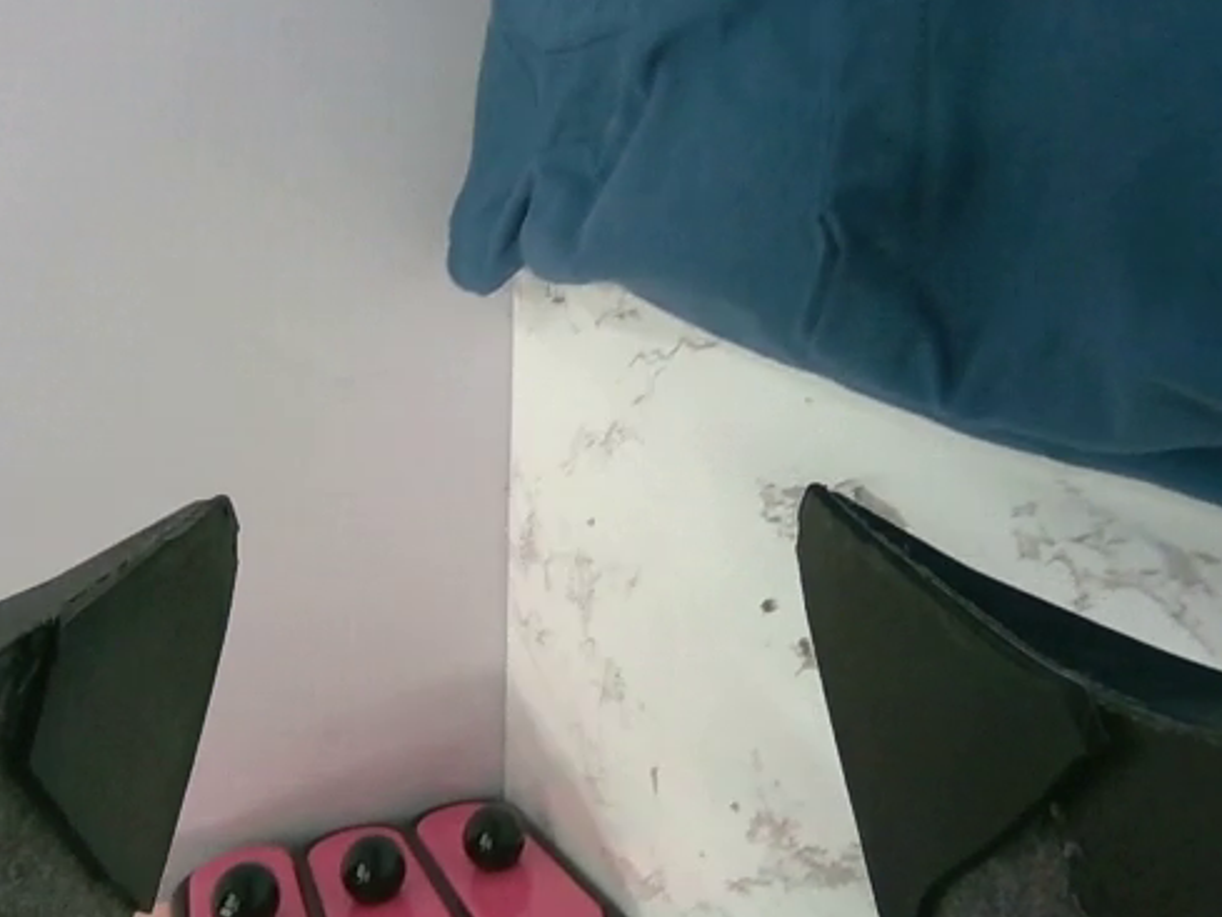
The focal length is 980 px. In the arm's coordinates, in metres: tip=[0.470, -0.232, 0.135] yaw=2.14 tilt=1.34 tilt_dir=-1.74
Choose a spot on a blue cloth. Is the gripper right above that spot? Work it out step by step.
Blue cloth: pixel (910, 78)
Spot straight below the gripper: (1038, 452)
Gap right in the image: about -0.028 m
Gap up in the image: about 0.069 m
Image right, in the arm's axes = (cos(yaw), sin(yaw)) = (cos(2.14), sin(2.14)) = (-0.539, 0.842)
Image up, in the arm's axes = (-sin(yaw), cos(yaw)) = (-0.842, -0.539)
Move = gap right * image right + gap up * image up = -0.028 * (-0.539, 0.842) + 0.069 * (-0.842, -0.539) = (-0.043, -0.061) m
Target = tip + move = (0.470, -0.232) + (-0.043, -0.061) = (0.427, -0.293) m
Length of the move = sqrt((-0.043)^2 + (-0.061)^2) = 0.075 m
Lined up (within 0.02 m)? 0.075 >= 0.02, so no
